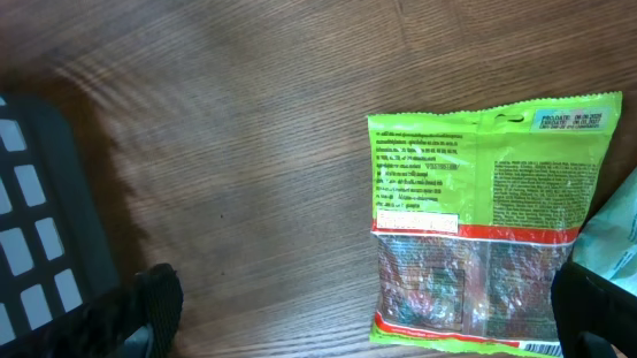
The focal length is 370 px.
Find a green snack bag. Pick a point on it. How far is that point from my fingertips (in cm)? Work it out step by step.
Where the fingertips would meet: pixel (365, 284), depth ≈ 9.5 cm
Green snack bag: pixel (486, 173), depth ≈ 21.8 cm
Ahead = object depth - fingertip depth = 21.8 - 9.5 = 12.3 cm
Right of the fingertips ≈ 7.0 cm
Down from the fingertips ≈ -2.1 cm
Total distance = √(ahead² + right² + down²) = √(12.3² + 7.0² + (-2.1)²) = 14.3 cm
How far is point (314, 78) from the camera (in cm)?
25.3
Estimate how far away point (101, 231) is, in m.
0.284
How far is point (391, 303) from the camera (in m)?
0.241
